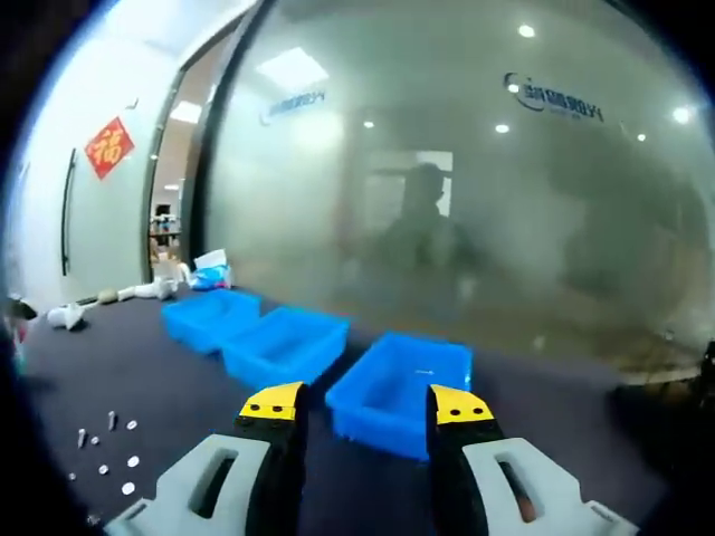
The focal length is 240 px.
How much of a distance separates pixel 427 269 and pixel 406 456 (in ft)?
1.069

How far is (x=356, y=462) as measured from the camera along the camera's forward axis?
0.156 m

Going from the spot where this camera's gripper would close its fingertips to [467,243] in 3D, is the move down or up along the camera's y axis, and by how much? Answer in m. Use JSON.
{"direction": "up", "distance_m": 0.111}

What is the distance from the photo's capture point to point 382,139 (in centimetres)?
41.9

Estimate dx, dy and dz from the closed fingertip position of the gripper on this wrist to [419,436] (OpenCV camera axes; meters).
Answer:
(0.029, 0.072, 0.026)

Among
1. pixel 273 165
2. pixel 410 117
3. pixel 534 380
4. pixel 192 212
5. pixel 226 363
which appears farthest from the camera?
pixel 192 212

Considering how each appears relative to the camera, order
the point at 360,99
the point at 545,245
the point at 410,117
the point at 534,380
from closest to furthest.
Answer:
the point at 534,380
the point at 545,245
the point at 410,117
the point at 360,99

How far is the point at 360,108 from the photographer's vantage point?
16.66 inches

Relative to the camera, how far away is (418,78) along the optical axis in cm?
36.2

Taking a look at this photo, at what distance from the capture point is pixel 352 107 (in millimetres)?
430

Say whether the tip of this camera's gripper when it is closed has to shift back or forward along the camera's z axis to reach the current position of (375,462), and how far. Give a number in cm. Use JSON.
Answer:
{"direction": "forward", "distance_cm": 3.0}

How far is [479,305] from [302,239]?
0.407m

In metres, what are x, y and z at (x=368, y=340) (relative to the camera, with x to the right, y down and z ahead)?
(-0.002, 0.114, 0.409)

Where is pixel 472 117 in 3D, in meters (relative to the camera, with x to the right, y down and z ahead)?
(0.194, -0.298, 0.343)

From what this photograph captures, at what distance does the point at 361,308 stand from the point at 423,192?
0.267 metres

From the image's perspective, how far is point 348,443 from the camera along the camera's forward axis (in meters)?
0.178

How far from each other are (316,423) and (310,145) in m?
0.544

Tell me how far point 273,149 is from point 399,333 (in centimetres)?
56.0

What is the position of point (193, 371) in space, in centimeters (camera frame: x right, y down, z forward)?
(-23.2, 12.7, 23.0)

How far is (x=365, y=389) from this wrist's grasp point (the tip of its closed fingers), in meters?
0.130

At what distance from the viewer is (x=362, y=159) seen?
0.443 metres

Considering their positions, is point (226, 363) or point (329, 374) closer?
point (226, 363)

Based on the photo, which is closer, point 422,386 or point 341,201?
point 422,386

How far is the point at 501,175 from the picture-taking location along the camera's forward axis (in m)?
0.347

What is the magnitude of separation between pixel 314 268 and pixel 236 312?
221 mm

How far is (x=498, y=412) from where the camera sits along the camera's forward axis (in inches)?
8.56

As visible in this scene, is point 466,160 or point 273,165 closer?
point 466,160
